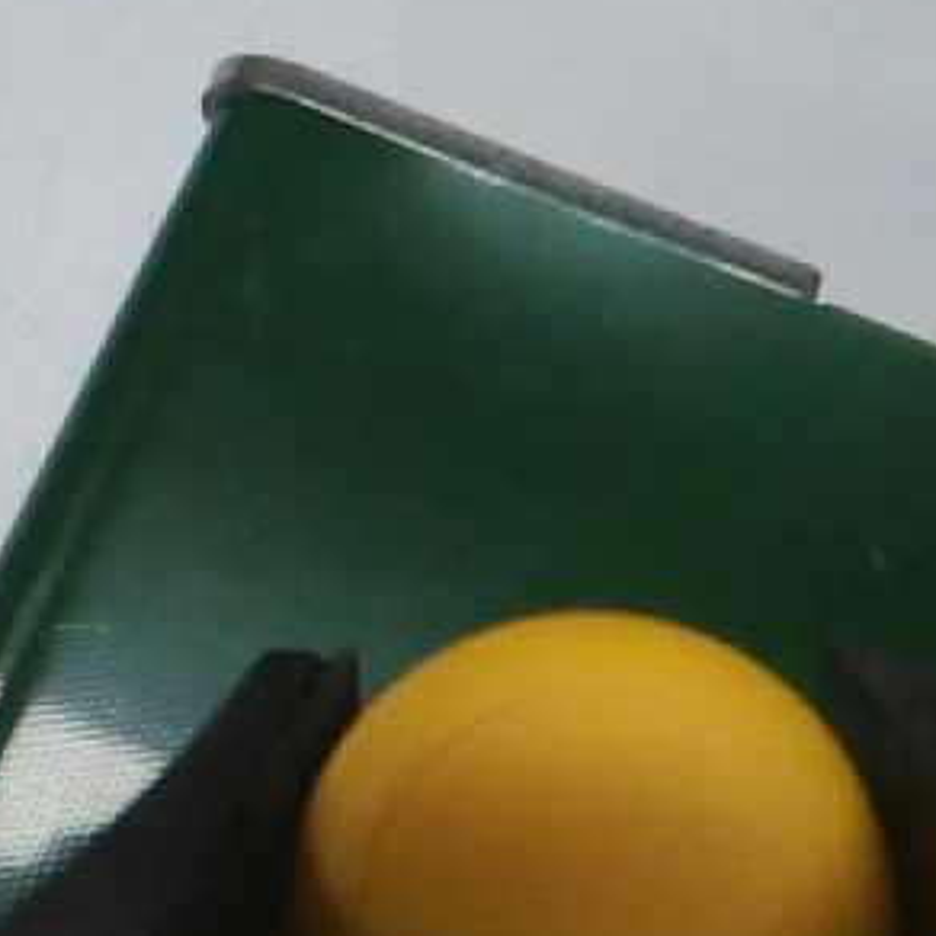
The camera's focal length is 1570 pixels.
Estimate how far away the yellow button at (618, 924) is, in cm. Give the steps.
True size ≈ 3.8 cm
Edges: (296, 924), (892, 924)
Size in the image = 892 − 296 = 596 px
Depth = focal length × true size ÷ size in the image = 1570 × 3.8 ÷ 596 = 10.0 cm
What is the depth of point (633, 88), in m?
0.28
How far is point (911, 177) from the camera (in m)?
0.29
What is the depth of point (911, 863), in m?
0.10
